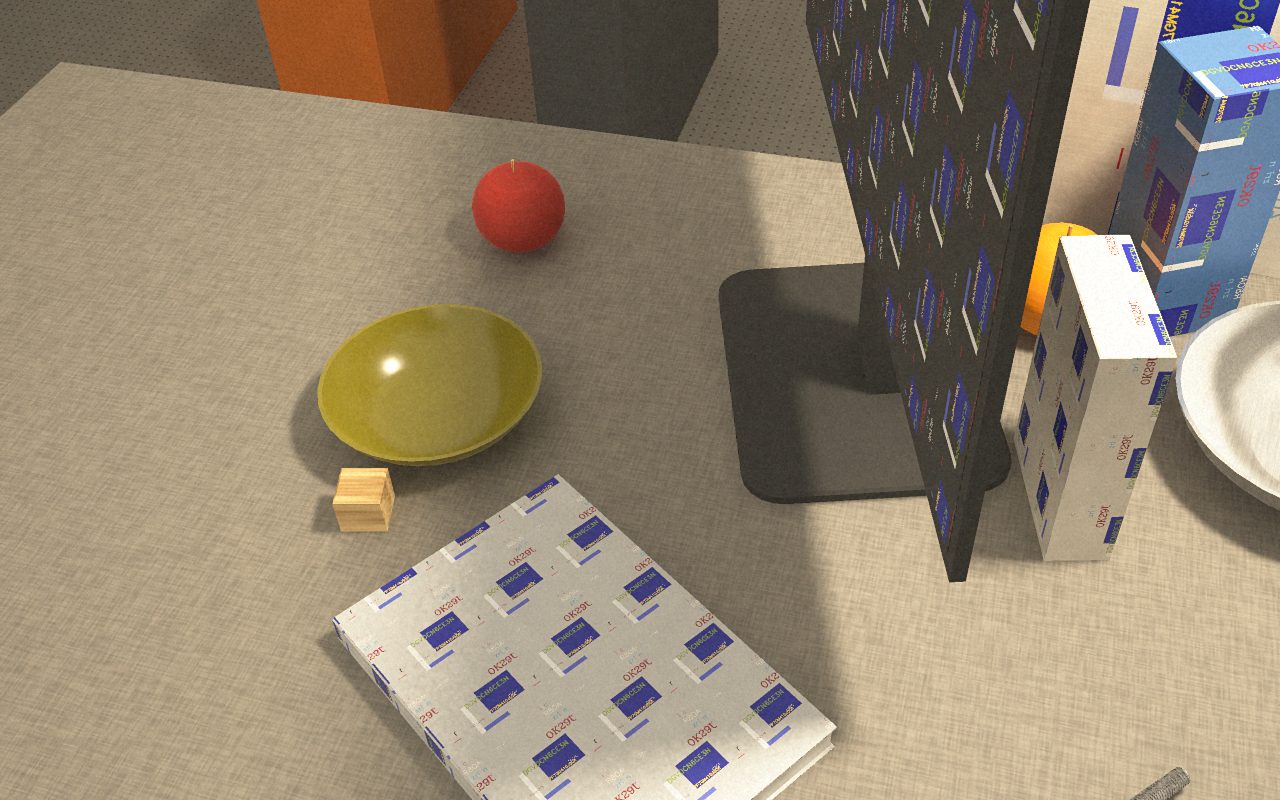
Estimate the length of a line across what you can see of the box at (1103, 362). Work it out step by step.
True span ≈ 19.0 cm
Endpoints: (1058, 560), (1131, 240)
Apparent span = √((1131 - 1058)² + (560 - 240)²) = 328 px
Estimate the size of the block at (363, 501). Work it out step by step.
True span ≈ 3.9 cm
Endpoints: (363, 468), (363, 531)
Apparent span = 531 - 468 = 63 px
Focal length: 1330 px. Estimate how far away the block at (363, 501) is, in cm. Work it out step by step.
Depth = focal length × true span / apparent span = 1330 × 3.9 / 63 = 82.3 cm
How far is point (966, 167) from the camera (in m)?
0.552
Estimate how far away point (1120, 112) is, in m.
0.914
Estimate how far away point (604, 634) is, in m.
0.740
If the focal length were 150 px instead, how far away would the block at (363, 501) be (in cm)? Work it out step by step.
Depth = focal length × true span / apparent span = 150 × 3.9 / 63 = 9.3 cm
